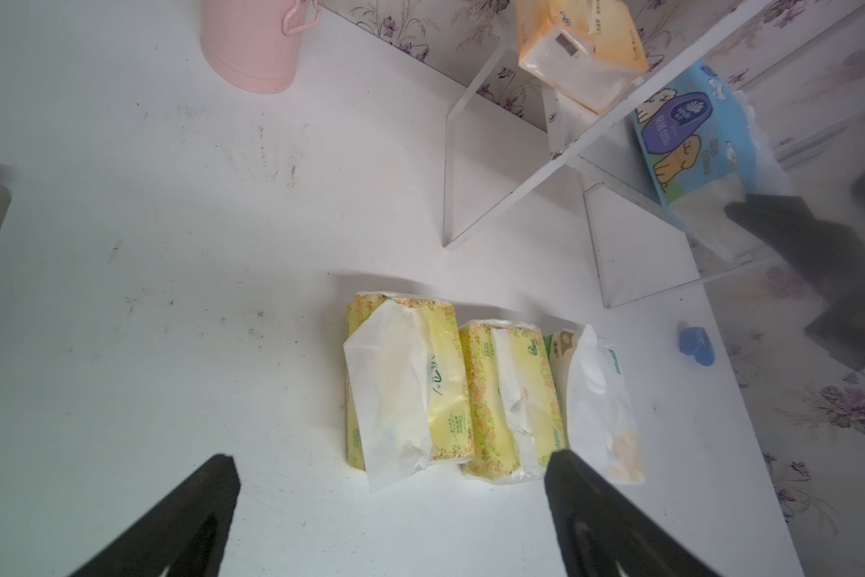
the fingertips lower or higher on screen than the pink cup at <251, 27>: lower
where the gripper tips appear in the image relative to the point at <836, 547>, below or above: above
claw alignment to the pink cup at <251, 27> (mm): 124 left, 145 up
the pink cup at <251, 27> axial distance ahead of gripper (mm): 281
